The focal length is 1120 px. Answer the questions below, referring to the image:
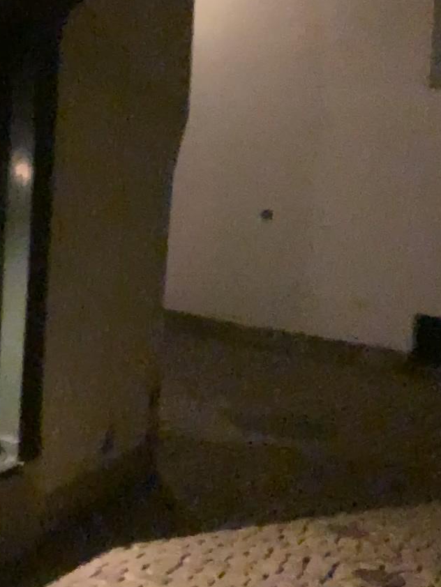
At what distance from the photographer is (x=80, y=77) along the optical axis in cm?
477

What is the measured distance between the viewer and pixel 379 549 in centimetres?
509

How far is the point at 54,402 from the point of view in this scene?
16.0 feet

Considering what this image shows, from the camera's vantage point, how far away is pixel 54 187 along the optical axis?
4.72 metres

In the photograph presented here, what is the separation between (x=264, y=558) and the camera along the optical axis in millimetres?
4835
